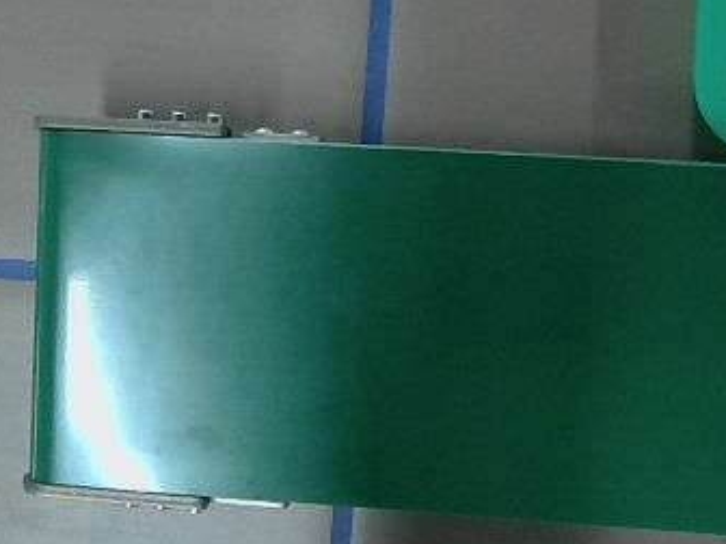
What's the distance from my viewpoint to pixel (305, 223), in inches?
16 inches
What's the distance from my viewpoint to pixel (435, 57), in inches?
19 inches
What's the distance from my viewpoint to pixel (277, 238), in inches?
16 inches
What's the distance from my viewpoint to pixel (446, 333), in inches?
16 inches
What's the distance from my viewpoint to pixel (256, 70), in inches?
19 inches
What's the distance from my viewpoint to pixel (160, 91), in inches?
19 inches
